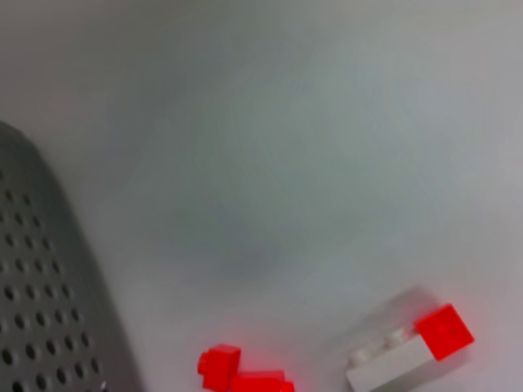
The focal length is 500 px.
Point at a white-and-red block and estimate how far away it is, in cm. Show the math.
Position in the image: (440, 334)
Edges: (396, 330), (415, 368)
Span in the image = √((415 − 396)² + (368 − 330)²) = 42 px
True span ≈ 1.5 cm
Depth = focal length × true span ÷ span in the image = 500 × 1.5 ÷ 42 = 17.9 cm
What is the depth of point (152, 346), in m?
0.217
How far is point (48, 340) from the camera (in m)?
0.165
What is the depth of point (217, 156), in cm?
22.2
